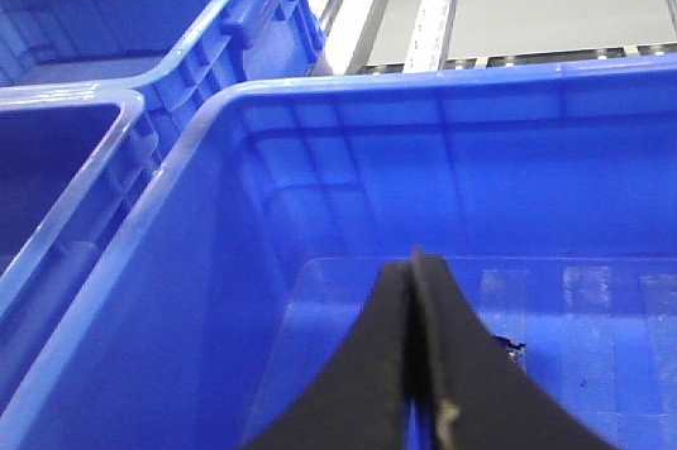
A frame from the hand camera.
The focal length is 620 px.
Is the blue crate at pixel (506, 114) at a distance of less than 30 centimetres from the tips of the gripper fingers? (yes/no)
yes
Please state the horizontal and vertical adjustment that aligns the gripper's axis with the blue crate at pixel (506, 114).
5.9 centimetres right, then 4.1 centimetres down
